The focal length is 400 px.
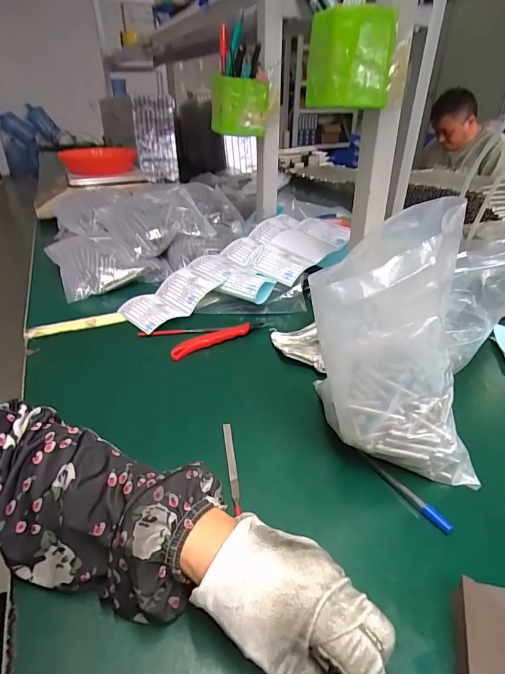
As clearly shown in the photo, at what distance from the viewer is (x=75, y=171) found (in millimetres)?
1199

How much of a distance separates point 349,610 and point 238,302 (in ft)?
1.54

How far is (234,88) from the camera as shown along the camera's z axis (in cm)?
64.4

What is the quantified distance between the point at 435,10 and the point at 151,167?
4.090 feet

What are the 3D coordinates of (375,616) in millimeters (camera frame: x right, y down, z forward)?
(68, 156, 226)

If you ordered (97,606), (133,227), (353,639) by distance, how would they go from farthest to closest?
(133,227) → (97,606) → (353,639)

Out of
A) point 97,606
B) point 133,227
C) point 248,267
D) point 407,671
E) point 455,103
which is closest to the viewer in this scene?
point 407,671

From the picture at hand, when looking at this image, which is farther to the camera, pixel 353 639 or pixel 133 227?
pixel 133 227

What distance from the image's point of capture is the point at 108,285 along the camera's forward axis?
69.9cm

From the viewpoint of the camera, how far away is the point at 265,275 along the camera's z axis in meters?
0.65

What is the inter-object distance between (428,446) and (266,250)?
0.45 meters

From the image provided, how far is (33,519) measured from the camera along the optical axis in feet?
0.89

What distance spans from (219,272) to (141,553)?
0.47m

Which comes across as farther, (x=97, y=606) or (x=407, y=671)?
(x=97, y=606)

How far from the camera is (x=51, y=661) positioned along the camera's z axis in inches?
9.63

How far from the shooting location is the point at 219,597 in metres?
0.23

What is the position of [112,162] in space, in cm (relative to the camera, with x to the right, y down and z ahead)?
(-42.6, -53.1, 123.1)

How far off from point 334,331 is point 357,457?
18.5 cm

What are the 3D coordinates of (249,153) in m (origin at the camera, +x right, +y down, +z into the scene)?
(-0.015, -0.832, 1.840)

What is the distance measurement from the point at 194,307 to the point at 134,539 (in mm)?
409

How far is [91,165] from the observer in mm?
1196

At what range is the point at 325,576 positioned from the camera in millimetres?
228

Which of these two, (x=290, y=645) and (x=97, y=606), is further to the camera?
(x=97, y=606)
